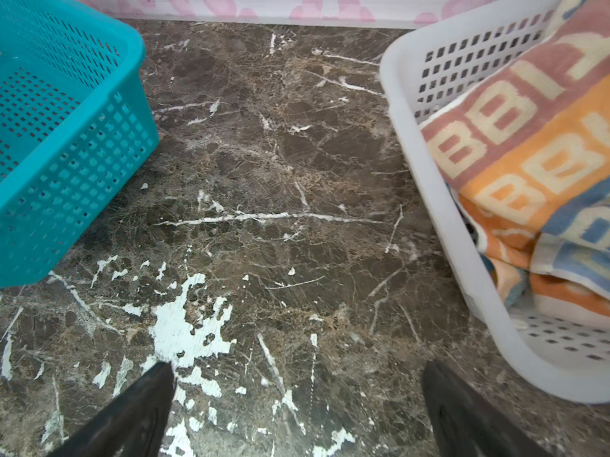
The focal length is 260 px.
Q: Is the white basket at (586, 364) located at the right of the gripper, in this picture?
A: Yes
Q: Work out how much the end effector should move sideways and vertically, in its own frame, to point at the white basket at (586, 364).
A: Move 0.170 metres to the right and 0.045 metres down.
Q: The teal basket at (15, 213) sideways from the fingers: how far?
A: Around 0.227 metres to the left.
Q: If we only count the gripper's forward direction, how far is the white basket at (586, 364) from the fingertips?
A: Estimated 0.036 metres.
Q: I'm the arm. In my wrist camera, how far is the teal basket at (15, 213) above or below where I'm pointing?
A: A correction of 0.005 metres up.
